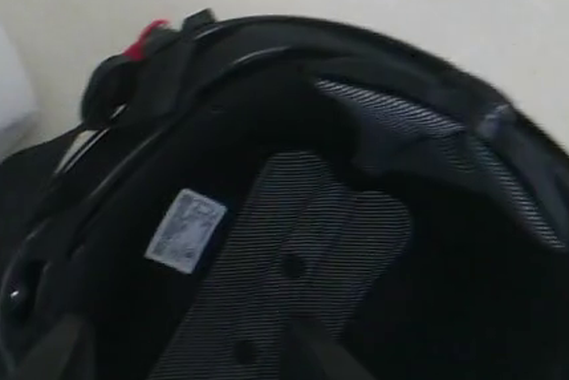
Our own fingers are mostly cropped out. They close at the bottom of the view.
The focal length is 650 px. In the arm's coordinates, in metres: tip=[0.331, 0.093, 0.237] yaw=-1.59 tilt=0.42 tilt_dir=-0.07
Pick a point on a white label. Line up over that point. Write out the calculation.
White label: at (187, 230)
Going straight down, the gripper lands at: (171, 278)
Gap right in the picture ~ 0.008 m
Gap up in the picture ~ 0.024 m
Picture right, in the arm's axes = (cos(yaw), sin(yaw)) = (cos(-1.59), sin(-1.59)) = (-0.019, -1.000)
Picture up, in the arm's axes = (-sin(yaw), cos(yaw)) = (1.000, -0.019)
Move = gap right * picture right + gap up * picture up = 0.008 * (-0.019, -1.000) + 0.024 * (1.000, -0.019) = (0.024, -0.008) m
New position = tip + move = (0.331, 0.093) + (0.024, -0.008) = (0.355, 0.085) m
Length of the move = sqrt(0.024**2 + (-0.008)**2) = 0.025 m
Lined up to begin with (within 0.02 m)? 0.025 >= 0.02, so no
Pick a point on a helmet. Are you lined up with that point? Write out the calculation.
Helmet: at (406, 242)
Going straight down, the gripper lands at: (171, 278)
Gap right in the picture ~ 0.108 m
Gap up in the picture ~ 0.021 m
Picture right, in the arm's axes = (cos(yaw), sin(yaw)) = (cos(-1.59), sin(-1.59)) = (-0.019, -1.000)
Picture up, in the arm's axes = (-sin(yaw), cos(yaw)) = (1.000, -0.019)
Move = gap right * picture right + gap up * picture up = 0.108 * (-0.019, -1.000) + 0.021 * (1.000, -0.019) = (0.019, -0.108) m
New position = tip + move = (0.331, 0.093) + (0.019, -0.108) = (0.350, -0.015) m
Length of the move = sqrt(0.019**2 + (-0.108)**2) = 0.110 m
Lined up (within 0.02 m)? 0.110 >= 0.02, so no
